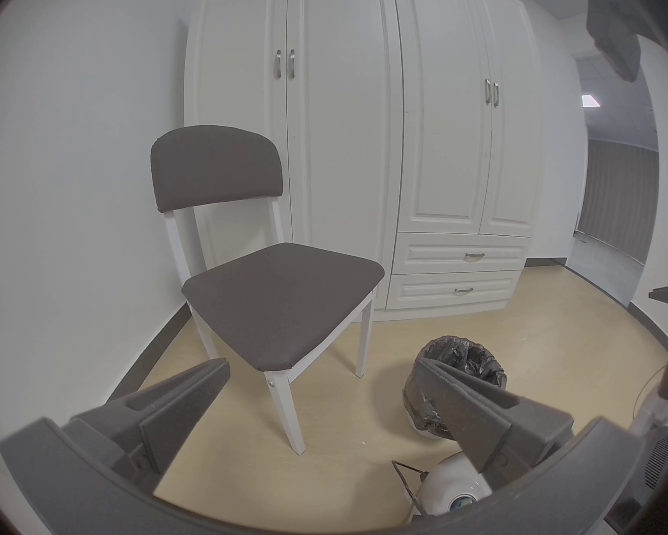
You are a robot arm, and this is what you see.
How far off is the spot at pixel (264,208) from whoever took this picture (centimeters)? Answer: Somewhere near 69.4 cm.
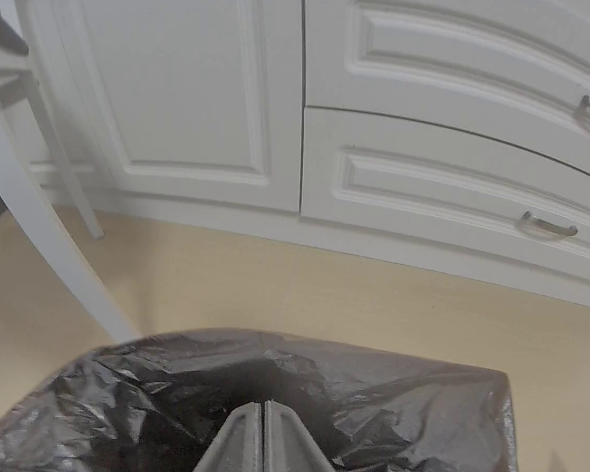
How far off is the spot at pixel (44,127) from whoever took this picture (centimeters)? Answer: Somewhere near 34.6 cm.
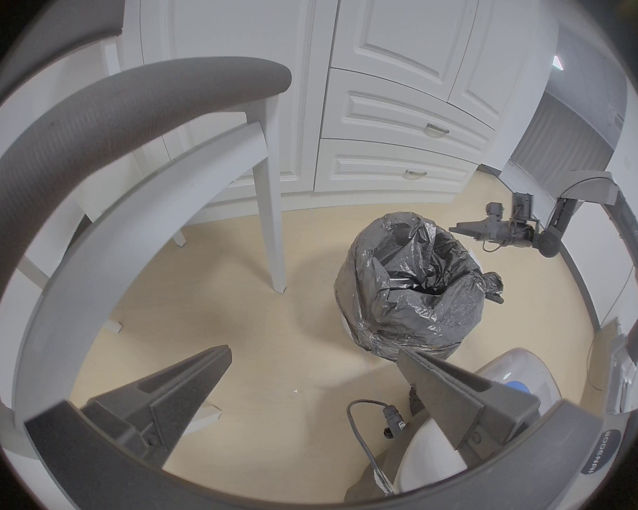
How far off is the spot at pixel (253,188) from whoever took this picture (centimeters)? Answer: Somewhere near 51.8 cm.
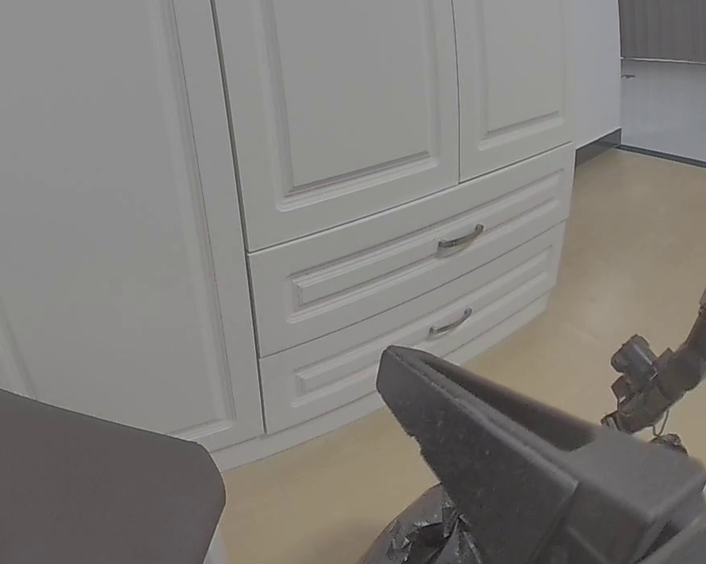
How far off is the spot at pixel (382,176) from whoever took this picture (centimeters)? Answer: Somewhere near 63.7 cm.
